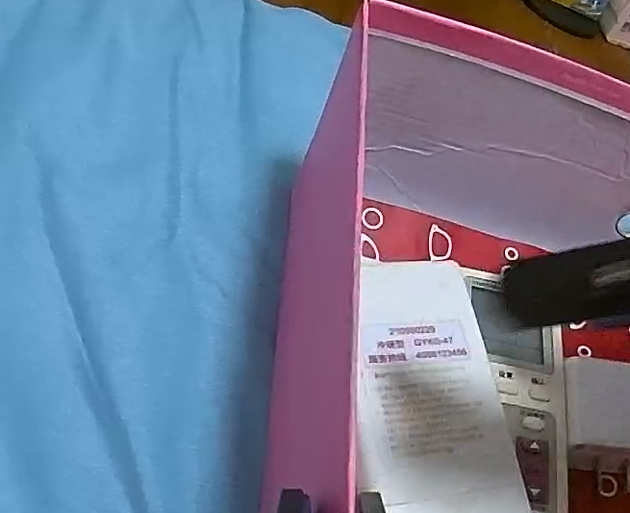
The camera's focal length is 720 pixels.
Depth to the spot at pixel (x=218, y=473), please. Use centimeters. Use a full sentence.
The distance from the camera to the spot at pixel (x=218, y=473) comes out to 24.7 centimeters.

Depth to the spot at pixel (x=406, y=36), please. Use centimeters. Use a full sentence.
The distance from the camera to the spot at pixel (x=406, y=36) comes out to 27.9 centimeters.

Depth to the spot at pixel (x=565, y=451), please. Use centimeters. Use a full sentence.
The distance from the camera to the spot at pixel (x=565, y=451) comes out to 25.8 centimeters.

